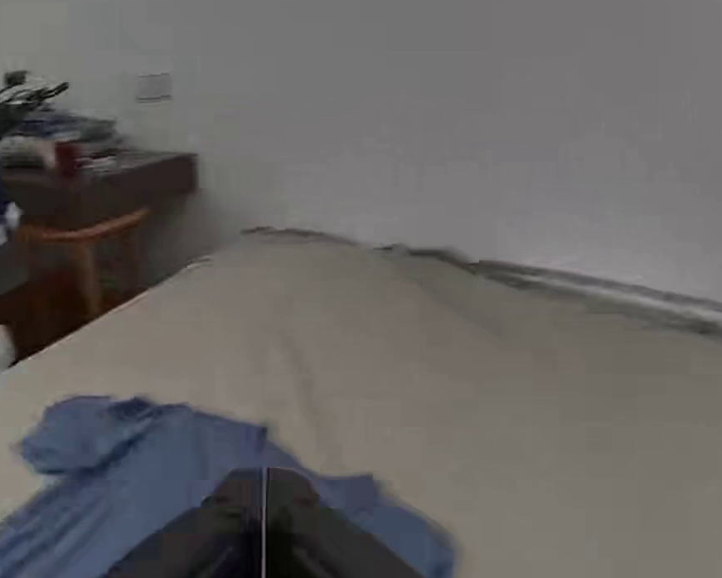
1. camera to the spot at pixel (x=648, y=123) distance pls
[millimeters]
1127 millimeters, roughly.
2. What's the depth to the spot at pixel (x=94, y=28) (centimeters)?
That's 150.1 centimeters.
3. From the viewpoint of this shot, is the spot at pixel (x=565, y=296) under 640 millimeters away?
no
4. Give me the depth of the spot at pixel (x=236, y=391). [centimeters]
71.6 centimeters from the camera.
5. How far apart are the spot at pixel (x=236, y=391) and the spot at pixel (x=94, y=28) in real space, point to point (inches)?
My estimate is 66.5 inches.
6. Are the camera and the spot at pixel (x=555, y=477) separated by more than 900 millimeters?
no
